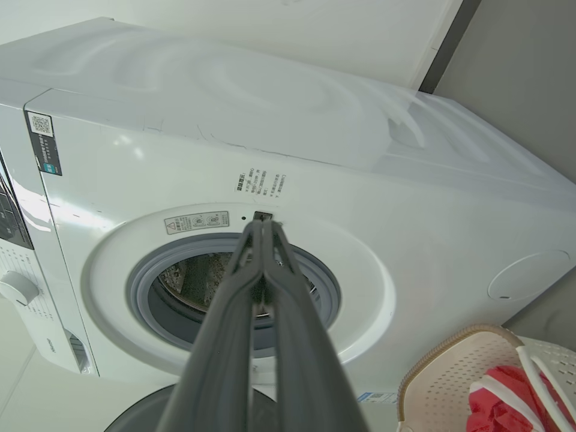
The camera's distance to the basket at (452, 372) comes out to 53.4 cm.
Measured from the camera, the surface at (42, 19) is 65.3 cm away.
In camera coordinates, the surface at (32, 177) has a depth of 28.1 cm.
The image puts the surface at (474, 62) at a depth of 73.4 cm.
